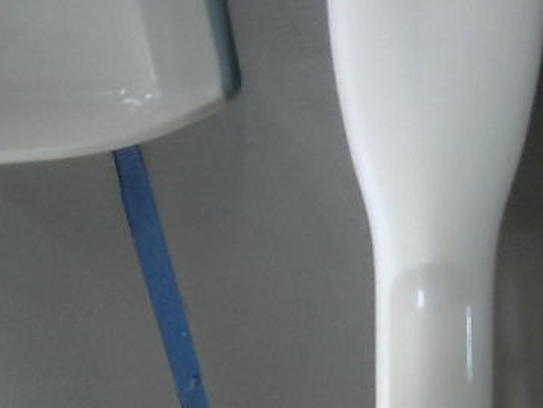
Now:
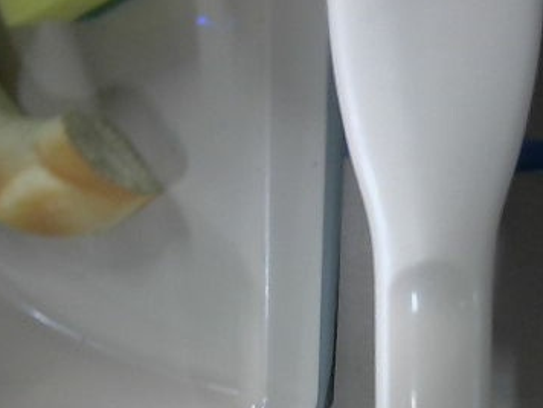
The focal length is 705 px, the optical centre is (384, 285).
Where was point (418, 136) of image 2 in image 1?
moved
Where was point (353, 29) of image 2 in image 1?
moved
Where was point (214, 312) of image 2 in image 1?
[101, 13]
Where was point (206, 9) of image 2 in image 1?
out of view
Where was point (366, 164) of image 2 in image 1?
moved
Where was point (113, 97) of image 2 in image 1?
out of view
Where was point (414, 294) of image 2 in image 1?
moved
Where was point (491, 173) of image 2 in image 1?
moved
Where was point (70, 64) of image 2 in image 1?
out of view
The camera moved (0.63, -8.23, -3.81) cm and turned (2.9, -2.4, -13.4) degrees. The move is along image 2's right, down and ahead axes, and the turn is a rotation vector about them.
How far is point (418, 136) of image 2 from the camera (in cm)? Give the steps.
Same point in image 1: it moved, so can't triangulate
Depth by eye ≈ 12.8 cm
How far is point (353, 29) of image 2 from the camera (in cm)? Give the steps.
Same point in image 1: it moved, so can't triangulate
Depth by eye ≈ 12.7 cm
